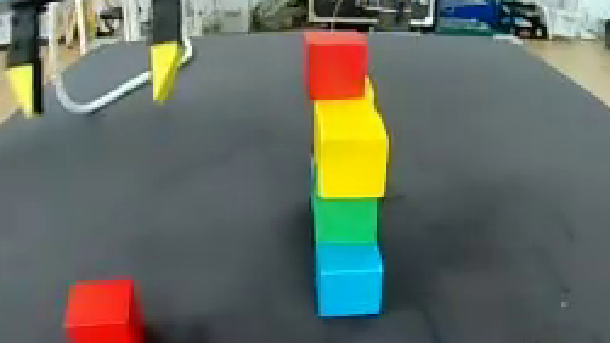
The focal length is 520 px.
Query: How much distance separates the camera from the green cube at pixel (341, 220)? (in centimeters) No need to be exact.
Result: 24
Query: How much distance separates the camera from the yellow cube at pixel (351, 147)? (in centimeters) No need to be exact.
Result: 22
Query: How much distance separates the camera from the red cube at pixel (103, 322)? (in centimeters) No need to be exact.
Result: 19
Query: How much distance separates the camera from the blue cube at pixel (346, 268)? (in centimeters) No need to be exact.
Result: 24
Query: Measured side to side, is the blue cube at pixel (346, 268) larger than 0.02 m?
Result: yes
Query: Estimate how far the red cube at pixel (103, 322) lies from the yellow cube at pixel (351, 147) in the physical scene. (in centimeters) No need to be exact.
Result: 13
